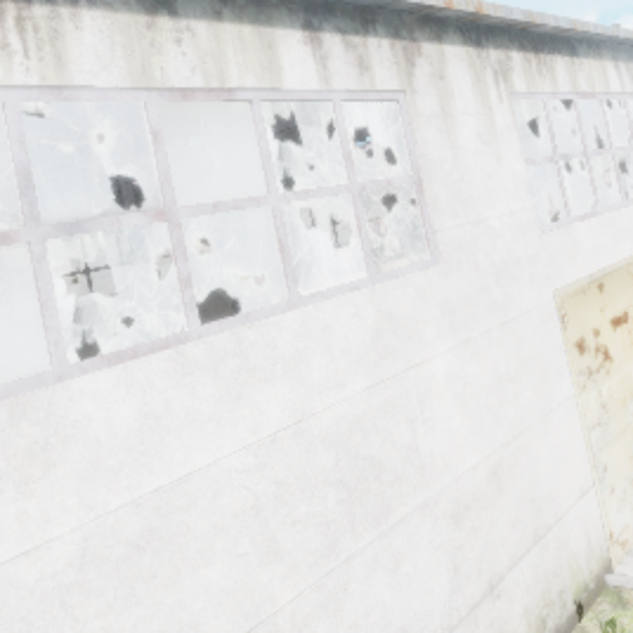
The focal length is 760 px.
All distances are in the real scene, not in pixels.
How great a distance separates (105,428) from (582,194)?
22.4m

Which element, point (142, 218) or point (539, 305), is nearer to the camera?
point (142, 218)

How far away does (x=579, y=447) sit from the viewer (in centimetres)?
1057

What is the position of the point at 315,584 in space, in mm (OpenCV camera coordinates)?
(78, 2235, 7205)

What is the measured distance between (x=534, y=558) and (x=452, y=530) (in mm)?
1716

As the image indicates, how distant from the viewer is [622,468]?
11326 millimetres

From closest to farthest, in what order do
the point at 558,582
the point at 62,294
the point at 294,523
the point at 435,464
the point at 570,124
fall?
the point at 294,523, the point at 435,464, the point at 558,582, the point at 570,124, the point at 62,294

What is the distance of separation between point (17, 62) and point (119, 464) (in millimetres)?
2946

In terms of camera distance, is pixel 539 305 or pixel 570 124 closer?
pixel 539 305

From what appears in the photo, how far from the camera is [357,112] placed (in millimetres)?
20029

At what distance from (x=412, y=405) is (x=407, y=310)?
0.98 m

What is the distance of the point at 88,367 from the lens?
597cm

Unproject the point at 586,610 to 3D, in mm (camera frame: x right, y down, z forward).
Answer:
(3615, 3782, 10291)

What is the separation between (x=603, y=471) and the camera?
35.8ft

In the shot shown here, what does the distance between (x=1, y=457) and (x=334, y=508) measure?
9.81ft

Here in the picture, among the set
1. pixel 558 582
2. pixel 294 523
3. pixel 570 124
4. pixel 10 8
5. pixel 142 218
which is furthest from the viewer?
pixel 570 124

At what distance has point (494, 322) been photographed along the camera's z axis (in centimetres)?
941

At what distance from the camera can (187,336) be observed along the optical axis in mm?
6527

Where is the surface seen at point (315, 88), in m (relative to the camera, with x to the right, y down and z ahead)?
(0.00, -2.34, 7.57)

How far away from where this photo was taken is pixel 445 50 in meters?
9.17

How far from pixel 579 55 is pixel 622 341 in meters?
4.89

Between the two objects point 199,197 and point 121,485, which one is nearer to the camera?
point 121,485

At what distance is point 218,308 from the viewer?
26642 mm
